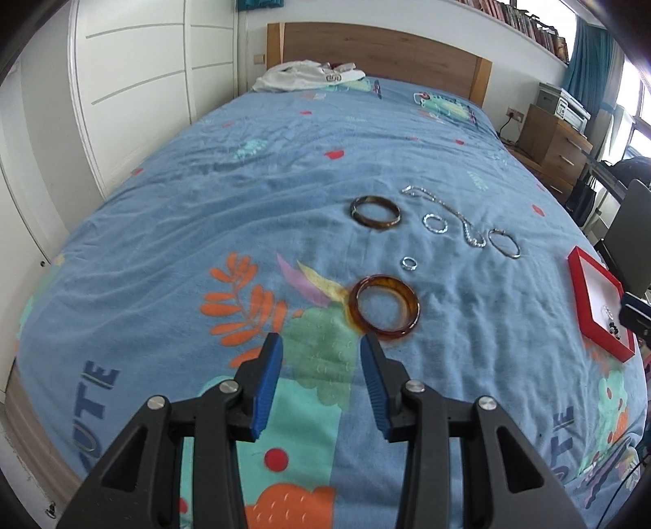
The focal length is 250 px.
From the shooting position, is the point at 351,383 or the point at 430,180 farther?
the point at 430,180

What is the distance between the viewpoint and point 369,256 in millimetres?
291

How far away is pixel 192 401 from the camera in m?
0.072

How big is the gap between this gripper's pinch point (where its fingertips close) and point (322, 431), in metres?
0.103

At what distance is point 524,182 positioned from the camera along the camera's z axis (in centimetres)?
57.9

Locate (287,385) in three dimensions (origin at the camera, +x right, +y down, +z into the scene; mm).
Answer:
(-30, 96, 200)

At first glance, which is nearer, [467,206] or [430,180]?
[467,206]

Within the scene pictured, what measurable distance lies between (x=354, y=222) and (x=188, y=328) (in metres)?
0.239

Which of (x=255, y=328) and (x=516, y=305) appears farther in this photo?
(x=516, y=305)

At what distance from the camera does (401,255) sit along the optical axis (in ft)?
0.975

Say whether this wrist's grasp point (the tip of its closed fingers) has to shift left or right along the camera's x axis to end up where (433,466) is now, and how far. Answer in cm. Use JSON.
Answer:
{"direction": "right", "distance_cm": 2.8}

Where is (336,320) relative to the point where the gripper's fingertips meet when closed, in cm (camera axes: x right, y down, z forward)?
(1.4, 1.0, 11.0)

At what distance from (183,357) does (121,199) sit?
0.433 m

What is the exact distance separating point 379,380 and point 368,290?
18.7 cm

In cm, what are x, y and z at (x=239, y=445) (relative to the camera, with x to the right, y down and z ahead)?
(-6.8, 14.2, 16.3)

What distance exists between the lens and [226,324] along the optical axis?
23.1 cm

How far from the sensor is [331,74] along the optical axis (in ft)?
3.318

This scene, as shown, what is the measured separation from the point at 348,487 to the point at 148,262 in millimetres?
341

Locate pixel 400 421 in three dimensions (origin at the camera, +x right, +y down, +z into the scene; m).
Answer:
(0.025, 0.046, 0.066)

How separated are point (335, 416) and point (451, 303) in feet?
0.582

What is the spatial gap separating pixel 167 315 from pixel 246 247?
0.124m

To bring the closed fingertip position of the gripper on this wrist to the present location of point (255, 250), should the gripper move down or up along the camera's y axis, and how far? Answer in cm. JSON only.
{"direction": "up", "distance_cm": 6.3}

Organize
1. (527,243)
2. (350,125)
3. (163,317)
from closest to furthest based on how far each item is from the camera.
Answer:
1. (163,317)
2. (527,243)
3. (350,125)

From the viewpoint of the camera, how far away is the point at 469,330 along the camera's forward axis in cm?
23.9

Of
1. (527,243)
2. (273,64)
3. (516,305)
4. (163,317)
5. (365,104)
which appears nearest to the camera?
(163,317)

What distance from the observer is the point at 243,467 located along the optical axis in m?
0.150

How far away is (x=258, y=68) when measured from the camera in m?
1.350
